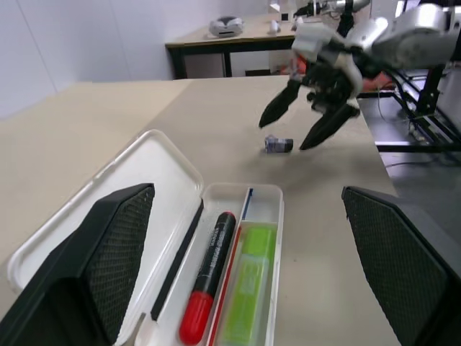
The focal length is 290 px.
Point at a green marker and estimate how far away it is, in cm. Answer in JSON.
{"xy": [242, 321], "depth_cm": 20.4}
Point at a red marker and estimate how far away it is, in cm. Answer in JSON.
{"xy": [194, 322], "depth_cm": 20.4}
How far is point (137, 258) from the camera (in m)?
0.085
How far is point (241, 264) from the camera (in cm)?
24.4
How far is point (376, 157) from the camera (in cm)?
37.6
